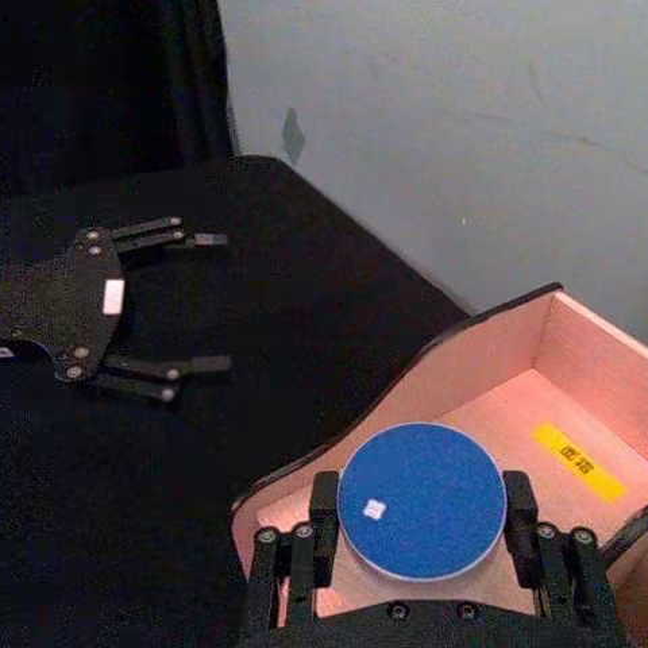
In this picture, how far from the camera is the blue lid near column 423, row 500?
The depth is 0.148 metres.
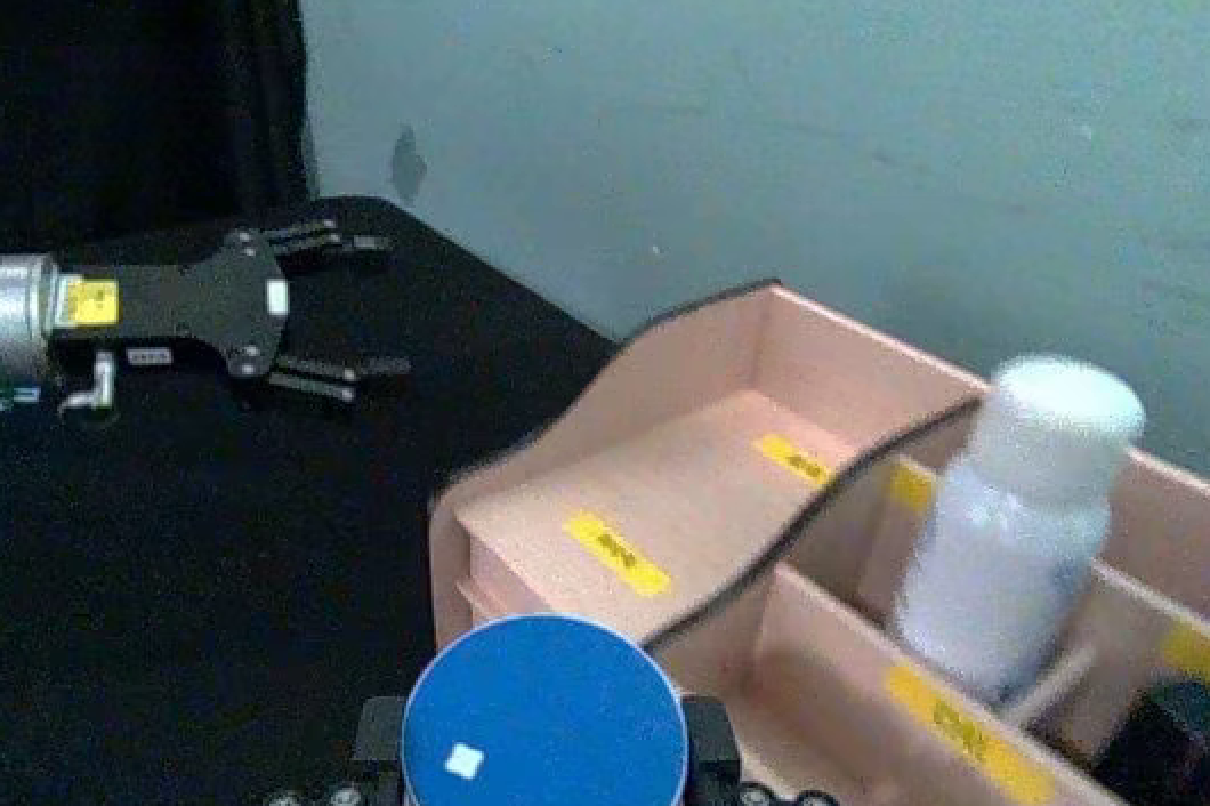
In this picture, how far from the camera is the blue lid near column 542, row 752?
The depth is 0.146 metres.
